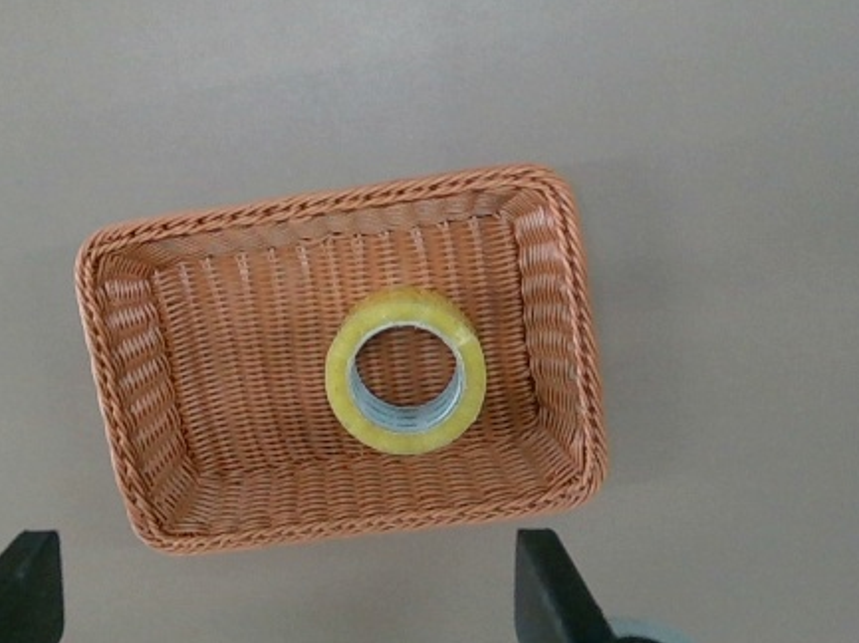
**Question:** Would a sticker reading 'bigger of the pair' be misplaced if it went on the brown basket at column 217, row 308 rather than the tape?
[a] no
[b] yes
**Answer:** a

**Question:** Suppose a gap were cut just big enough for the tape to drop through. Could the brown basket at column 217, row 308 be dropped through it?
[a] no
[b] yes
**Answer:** a

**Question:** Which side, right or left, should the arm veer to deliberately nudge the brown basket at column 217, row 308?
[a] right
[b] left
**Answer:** b

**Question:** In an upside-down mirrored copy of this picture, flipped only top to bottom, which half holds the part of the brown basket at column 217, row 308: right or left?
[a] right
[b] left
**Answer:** b

